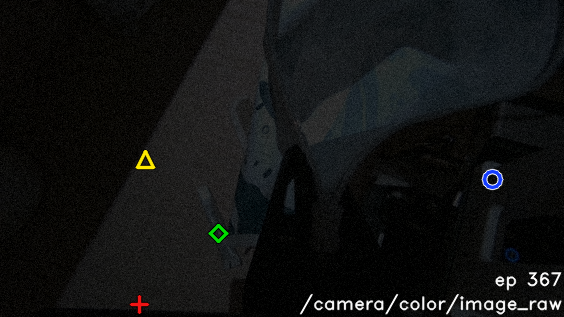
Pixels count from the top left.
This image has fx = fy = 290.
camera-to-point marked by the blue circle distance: 31.7 centimeters
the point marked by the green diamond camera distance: 24.0 centimeters
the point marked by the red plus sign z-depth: 23.3 centimeters
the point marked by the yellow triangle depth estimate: 26.7 centimeters
